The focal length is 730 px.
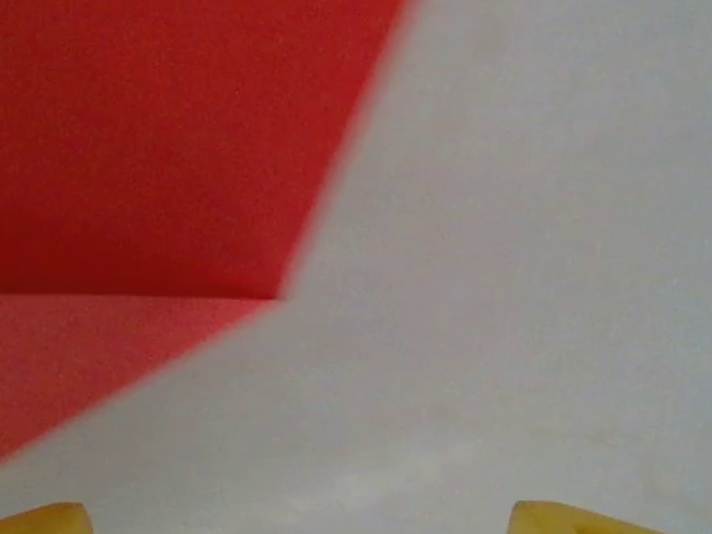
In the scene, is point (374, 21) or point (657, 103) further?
point (657, 103)

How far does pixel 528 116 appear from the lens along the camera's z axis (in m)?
0.161

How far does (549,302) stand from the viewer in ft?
0.565

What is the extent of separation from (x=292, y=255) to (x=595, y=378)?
8.5 cm

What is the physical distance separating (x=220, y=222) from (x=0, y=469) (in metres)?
0.060

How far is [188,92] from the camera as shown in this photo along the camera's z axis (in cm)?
12.9

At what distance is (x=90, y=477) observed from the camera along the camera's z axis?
5.23 inches

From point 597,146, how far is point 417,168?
47mm

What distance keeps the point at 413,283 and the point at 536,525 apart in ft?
0.250

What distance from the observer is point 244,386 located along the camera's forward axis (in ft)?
0.470

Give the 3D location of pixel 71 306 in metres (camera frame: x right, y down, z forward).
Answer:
(-0.051, 0.007, 0.126)

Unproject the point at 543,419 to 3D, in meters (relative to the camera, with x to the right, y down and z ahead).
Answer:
(0.044, 0.036, 0.177)

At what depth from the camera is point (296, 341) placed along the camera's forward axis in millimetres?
147

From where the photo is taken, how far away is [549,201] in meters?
0.168

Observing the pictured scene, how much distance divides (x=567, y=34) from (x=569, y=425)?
91 millimetres

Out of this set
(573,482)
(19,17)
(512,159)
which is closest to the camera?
(19,17)

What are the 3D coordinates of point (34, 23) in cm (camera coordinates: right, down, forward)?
(-5.3, -4.1, 11.7)

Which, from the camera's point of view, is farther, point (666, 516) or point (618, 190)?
point (666, 516)

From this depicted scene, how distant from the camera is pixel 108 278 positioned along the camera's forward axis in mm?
128

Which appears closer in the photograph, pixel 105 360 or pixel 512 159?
pixel 105 360

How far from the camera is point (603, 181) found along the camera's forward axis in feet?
0.568

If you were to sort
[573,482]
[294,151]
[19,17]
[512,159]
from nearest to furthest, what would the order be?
1. [19,17]
2. [294,151]
3. [512,159]
4. [573,482]
